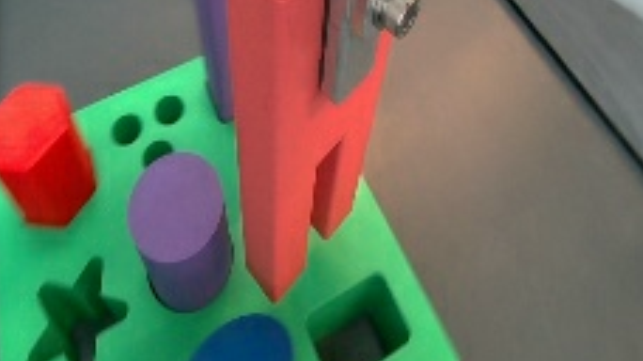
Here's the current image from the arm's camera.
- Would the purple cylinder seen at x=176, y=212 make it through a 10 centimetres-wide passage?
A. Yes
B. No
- A
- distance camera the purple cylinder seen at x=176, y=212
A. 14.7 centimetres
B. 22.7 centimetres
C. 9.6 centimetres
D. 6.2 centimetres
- B
